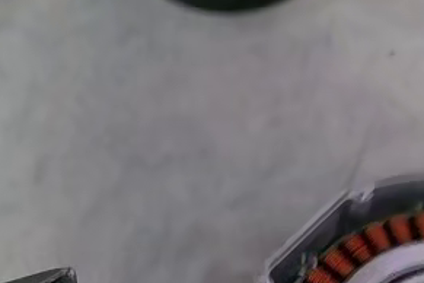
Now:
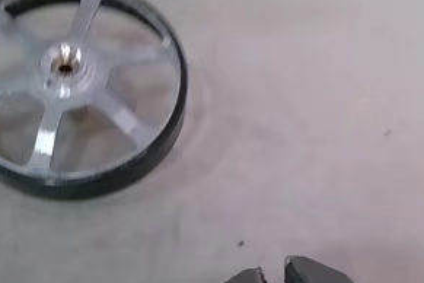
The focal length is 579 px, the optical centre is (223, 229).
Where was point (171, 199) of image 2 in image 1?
[326, 12]
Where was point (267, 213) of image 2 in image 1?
out of view
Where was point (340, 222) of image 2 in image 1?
out of view
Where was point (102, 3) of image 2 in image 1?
out of view
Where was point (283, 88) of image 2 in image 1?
out of view
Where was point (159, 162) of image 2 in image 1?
out of view
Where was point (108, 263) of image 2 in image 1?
[263, 68]
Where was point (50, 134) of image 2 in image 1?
out of view
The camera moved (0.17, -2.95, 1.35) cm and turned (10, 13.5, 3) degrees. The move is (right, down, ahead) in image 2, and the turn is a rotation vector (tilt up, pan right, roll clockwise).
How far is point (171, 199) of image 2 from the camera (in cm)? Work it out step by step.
Match in image 1: (326, 12)
Lens distortion: small
With the camera's turn undone = (326, 12) rotated by (-10, -13.5, -3) degrees = (178, 122)
Shift in y = 122 − 199 = -77 px
Pixels from centre = 122 − 229 = -107 px
Depth = (focal length × move down − pixels from centre × move ahead) / shift = (579 × (-2.95) − (-107) × 1.35) / (-77) = (-1708.05 − (-144.45)) / (-77) = -1563.6 / (-77) = 20.3 cm
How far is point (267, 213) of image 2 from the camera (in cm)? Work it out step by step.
Match in image 1: out of view, so can't triangulate
Estimated depth ≈ 19.9 cm
